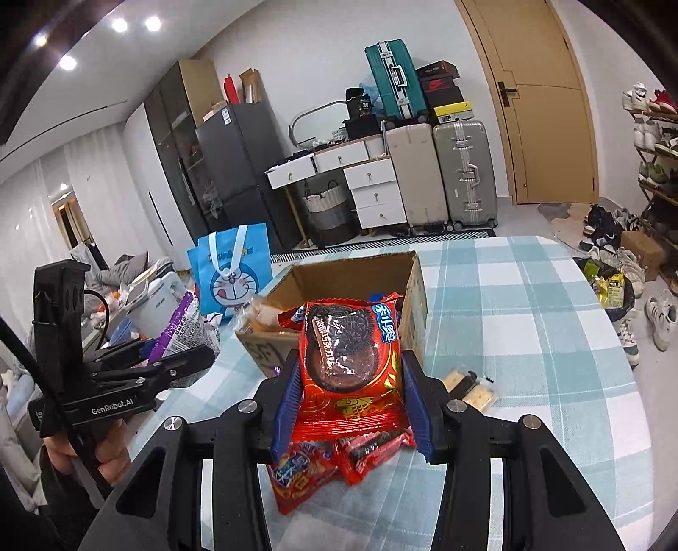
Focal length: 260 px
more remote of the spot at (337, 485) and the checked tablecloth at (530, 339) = checked tablecloth at (530, 339)
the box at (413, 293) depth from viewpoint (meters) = 0.26
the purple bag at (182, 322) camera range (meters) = 0.18
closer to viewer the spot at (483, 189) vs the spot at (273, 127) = spot at (483, 189)
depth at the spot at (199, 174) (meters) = 2.36
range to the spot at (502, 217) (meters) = 1.84
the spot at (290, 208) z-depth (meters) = 2.37
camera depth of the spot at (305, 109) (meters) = 2.07
